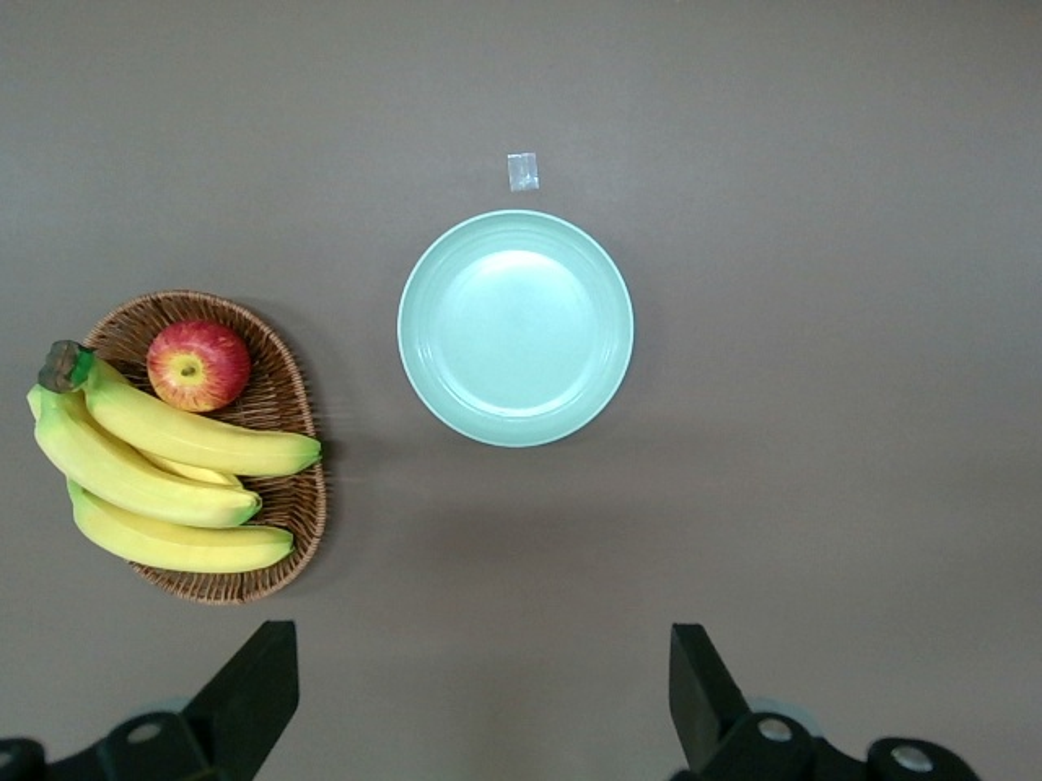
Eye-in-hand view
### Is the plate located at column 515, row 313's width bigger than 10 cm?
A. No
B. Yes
B

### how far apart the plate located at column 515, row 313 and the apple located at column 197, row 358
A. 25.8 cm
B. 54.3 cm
A

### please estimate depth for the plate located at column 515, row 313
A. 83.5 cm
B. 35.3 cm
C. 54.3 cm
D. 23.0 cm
C

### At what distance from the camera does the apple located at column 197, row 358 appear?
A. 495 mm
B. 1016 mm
A

